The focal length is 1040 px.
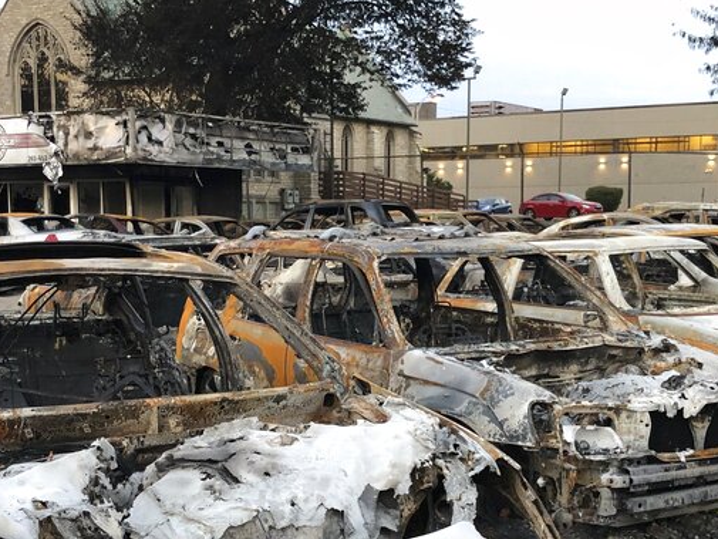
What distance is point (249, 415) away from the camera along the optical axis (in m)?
4.17

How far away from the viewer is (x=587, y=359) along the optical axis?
6.72 metres

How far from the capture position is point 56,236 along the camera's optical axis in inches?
183

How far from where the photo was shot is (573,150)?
202ft

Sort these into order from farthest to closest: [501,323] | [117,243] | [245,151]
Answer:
[245,151] > [501,323] > [117,243]

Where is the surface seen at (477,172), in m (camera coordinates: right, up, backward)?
(6.81, 5.53, -60.91)

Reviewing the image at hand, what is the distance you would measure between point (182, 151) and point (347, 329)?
2137 centimetres

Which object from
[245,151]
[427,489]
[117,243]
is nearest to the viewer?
[427,489]

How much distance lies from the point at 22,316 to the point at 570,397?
3.22 meters

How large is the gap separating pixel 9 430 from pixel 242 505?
1.04 meters

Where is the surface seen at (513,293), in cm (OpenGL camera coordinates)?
(122, -20, -822)

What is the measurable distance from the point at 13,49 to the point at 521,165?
24.8 metres

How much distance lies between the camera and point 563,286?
8.28 metres

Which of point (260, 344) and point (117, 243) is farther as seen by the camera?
point (260, 344)

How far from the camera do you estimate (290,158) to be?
31.6 metres

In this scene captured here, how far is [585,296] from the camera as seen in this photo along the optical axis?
277 inches

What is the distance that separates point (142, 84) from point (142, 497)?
30.9 metres

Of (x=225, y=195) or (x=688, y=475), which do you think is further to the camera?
(x=225, y=195)

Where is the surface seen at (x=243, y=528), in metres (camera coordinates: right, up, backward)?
(-0.37, -0.83, -3.26)

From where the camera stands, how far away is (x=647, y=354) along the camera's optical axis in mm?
6655

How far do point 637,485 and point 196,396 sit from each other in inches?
99.9

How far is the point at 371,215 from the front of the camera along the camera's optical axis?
18.3m

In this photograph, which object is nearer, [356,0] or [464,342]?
[464,342]
